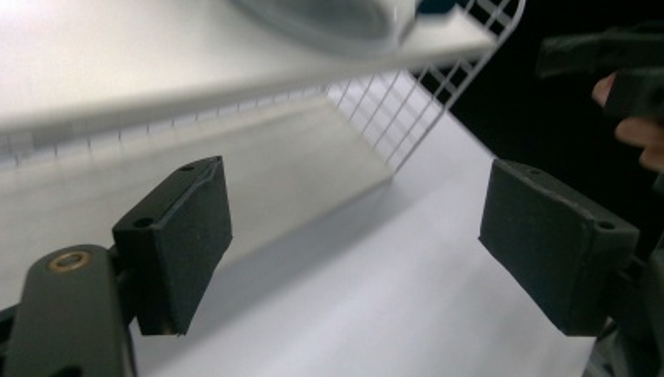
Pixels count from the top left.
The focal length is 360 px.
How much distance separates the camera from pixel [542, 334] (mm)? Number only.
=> 419
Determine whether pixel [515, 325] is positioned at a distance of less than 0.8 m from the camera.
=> Yes
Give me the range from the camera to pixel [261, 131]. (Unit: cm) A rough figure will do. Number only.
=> 42
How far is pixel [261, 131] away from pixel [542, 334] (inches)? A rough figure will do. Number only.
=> 16
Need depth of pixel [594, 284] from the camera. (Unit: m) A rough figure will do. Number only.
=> 0.08
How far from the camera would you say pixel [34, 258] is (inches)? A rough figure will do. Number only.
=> 10
